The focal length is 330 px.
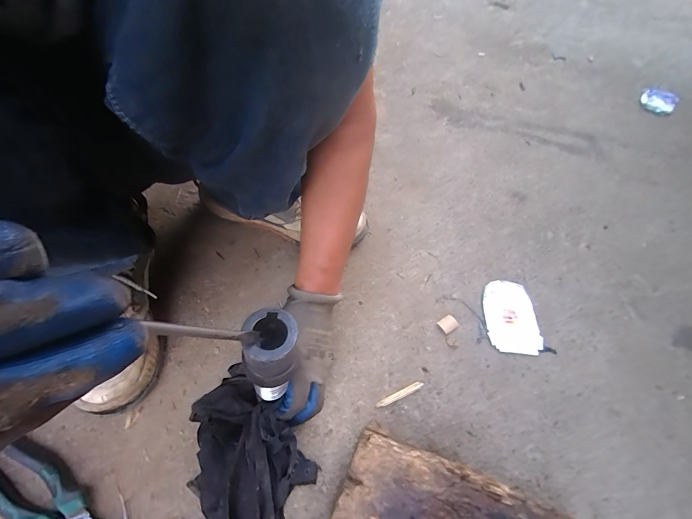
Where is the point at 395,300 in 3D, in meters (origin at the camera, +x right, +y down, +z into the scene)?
(0.074, 0.061, 0.499)

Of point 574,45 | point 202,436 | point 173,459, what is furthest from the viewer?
point 574,45

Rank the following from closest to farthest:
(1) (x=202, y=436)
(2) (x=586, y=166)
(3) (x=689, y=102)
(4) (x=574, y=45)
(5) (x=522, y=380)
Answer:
1. (1) (x=202, y=436)
2. (5) (x=522, y=380)
3. (2) (x=586, y=166)
4. (3) (x=689, y=102)
5. (4) (x=574, y=45)

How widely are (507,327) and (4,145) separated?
1.754ft

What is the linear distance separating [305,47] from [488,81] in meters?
0.886

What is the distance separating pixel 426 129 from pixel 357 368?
0.556 m

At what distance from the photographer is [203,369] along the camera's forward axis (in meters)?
0.436

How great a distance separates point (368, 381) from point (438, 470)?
0.132 metres

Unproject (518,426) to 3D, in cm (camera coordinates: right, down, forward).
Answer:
(21.0, 20.4, 40.6)

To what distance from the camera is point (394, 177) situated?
2.158 ft

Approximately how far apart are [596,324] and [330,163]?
441 millimetres

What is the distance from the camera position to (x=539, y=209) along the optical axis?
610mm

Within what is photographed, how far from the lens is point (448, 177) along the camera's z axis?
0.655m

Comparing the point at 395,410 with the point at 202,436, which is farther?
the point at 395,410

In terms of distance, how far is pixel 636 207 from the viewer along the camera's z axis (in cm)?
60.4

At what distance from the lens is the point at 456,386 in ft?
1.406

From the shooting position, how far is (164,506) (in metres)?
0.354

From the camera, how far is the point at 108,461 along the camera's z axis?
376 mm

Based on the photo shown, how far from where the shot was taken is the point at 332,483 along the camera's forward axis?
1.203ft

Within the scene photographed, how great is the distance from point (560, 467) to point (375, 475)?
0.230 m

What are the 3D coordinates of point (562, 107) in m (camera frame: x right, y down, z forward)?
(0.523, -0.368, 0.807)

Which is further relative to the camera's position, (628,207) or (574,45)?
(574,45)

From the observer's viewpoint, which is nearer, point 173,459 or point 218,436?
point 218,436
